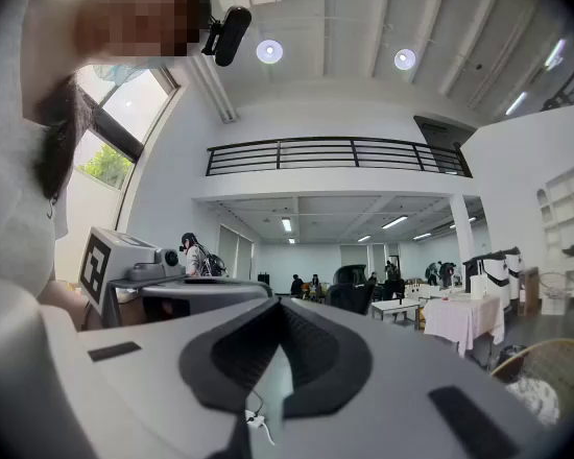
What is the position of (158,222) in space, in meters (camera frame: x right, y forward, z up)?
(-1.919, 1.958, 0.090)

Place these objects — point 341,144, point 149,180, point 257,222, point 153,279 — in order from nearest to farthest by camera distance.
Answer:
point 153,279, point 149,180, point 341,144, point 257,222

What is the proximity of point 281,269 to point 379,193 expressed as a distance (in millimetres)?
4590

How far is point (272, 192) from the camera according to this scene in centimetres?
265.3

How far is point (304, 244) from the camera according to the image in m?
6.138

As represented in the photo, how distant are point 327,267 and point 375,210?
308.6 centimetres

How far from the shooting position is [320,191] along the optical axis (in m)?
2.577

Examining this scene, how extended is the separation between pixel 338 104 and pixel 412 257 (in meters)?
5.576

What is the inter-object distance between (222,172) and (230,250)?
2.528 metres

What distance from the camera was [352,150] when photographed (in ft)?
9.408

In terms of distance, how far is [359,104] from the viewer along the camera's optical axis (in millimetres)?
3079

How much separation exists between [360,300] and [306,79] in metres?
4.718

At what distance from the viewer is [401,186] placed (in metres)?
2.406

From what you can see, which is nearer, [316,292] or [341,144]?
[341,144]

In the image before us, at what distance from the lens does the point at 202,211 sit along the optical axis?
3095mm

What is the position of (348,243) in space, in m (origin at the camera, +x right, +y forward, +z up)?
(2.314, 5.759, -0.543)

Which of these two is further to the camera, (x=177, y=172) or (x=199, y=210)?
(x=199, y=210)

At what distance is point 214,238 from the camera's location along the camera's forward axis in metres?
3.568

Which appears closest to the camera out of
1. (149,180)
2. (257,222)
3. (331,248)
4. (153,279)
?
(153,279)

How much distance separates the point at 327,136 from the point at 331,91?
4.901 feet

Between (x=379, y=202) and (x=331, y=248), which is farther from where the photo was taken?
(x=331, y=248)

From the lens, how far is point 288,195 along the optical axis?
2752mm

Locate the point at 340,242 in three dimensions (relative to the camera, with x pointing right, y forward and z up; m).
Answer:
(2.059, 5.867, -0.508)
